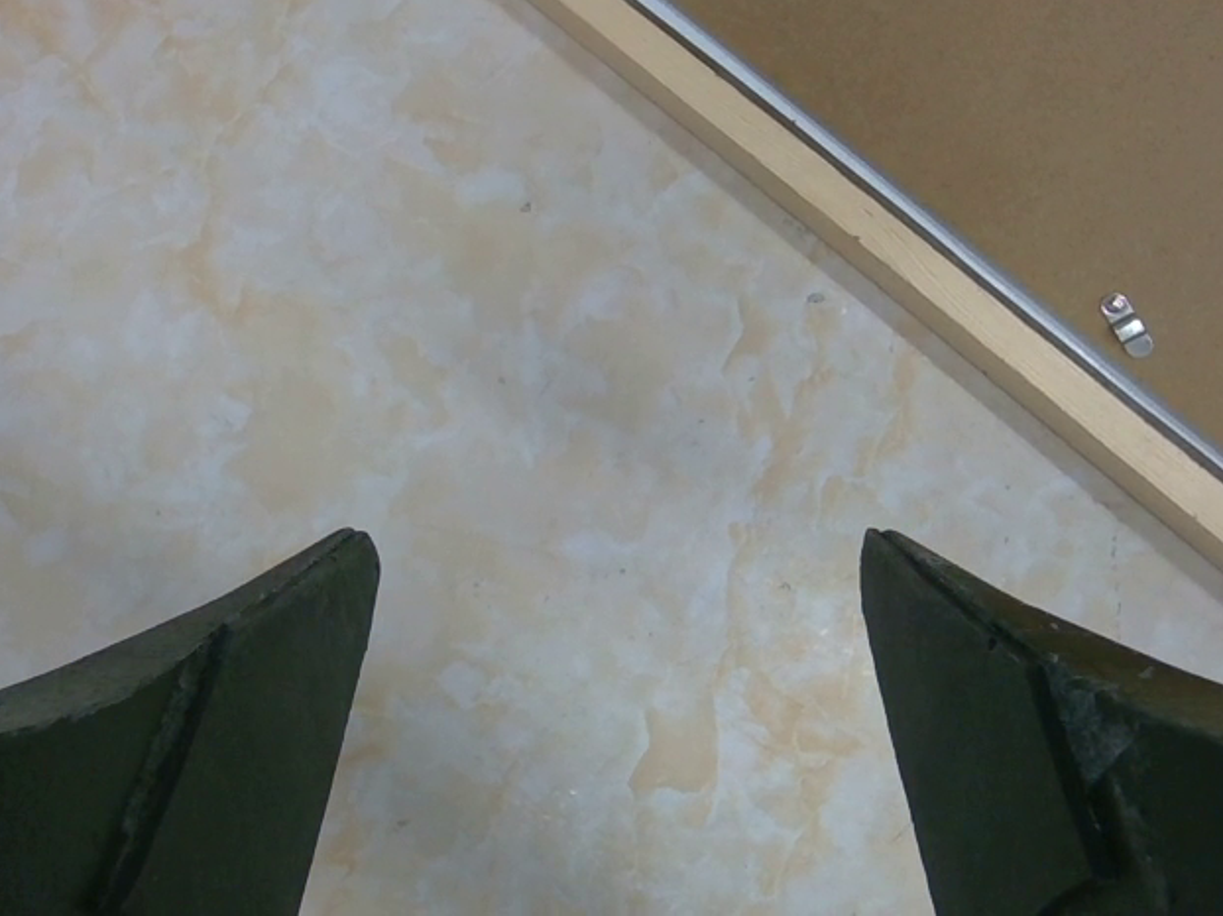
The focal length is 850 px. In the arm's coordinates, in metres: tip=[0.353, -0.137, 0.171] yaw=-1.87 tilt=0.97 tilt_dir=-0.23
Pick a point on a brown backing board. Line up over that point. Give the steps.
Brown backing board: at (1161, 130)
Spot straight below the gripper: (659, 541)
Offset right in the image: about 0.156 m
Offset up in the image: about 0.126 m
Image right, in the arm's axes = (cos(yaw), sin(yaw)) = (cos(-1.87), sin(-1.87)) = (-0.295, -0.956)
Image up, in the arm's axes = (-sin(yaw), cos(yaw)) = (0.956, -0.295)
Move = offset right * image right + offset up * image up = 0.156 * (-0.295, -0.956) + 0.126 * (0.956, -0.295) = (0.074, -0.186) m
Goal = tip + move = (0.353, -0.137) + (0.074, -0.186) = (0.427, -0.323) m
Length of the move = sqrt(0.074^2 + (-0.186)^2) = 0.200 m
Lined up already (within 0.02 m)? 0.200 >= 0.02, so no
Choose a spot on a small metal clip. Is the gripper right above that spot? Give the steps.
Small metal clip: at (1131, 335)
Spot straight below the gripper: (659, 541)
Offset right in the image: about 0.162 m
Offset up in the image: about 0.071 m
Image right, in the arm's axes = (cos(yaw), sin(yaw)) = (cos(-1.87), sin(-1.87)) = (-0.295, -0.956)
Image up, in the arm's axes = (-sin(yaw), cos(yaw)) = (0.956, -0.295)
Move = offset right * image right + offset up * image up = 0.162 * (-0.295, -0.956) + 0.071 * (0.956, -0.295) = (0.020, -0.176) m
Goal = tip + move = (0.353, -0.137) + (0.020, -0.176) = (0.373, -0.313) m
Length of the move = sqrt(0.020^2 + (-0.176)^2) = 0.177 m
Lined up (within 0.02 m)? 0.177 >= 0.02, so no
